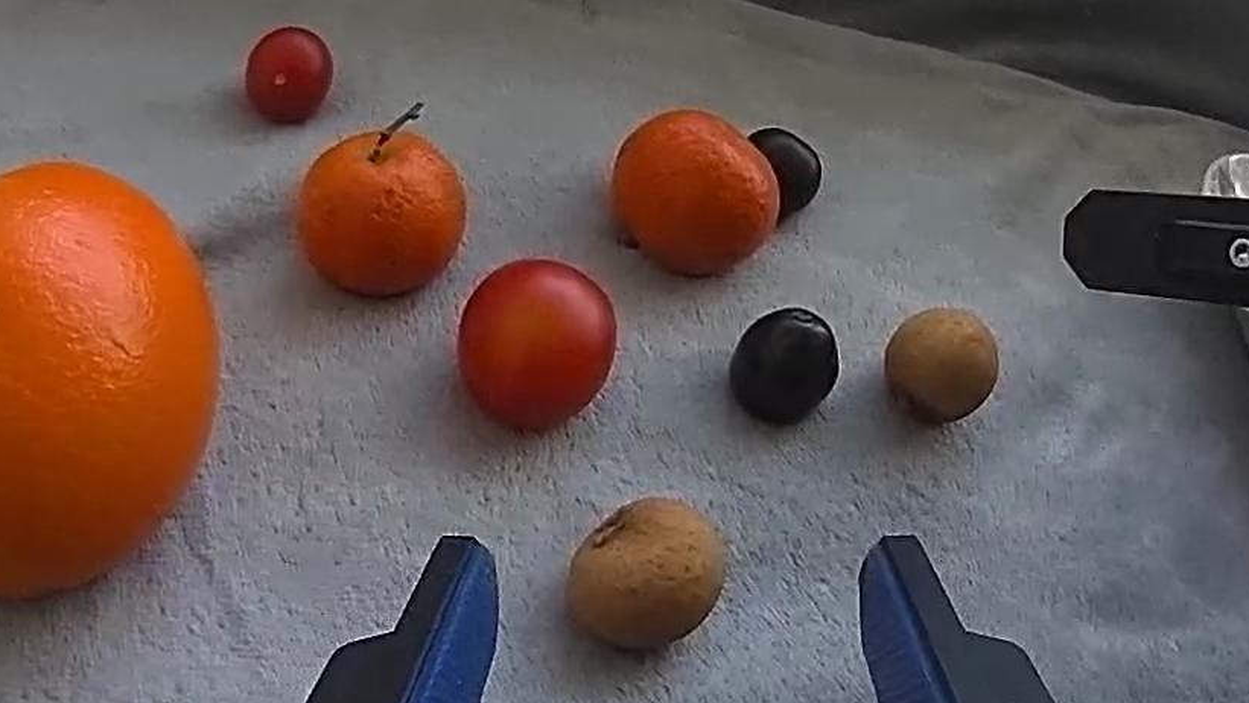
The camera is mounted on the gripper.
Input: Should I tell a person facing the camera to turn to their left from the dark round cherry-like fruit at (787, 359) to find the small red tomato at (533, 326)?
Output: no
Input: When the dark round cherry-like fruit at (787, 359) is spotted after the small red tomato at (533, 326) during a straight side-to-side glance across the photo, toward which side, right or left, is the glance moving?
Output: right
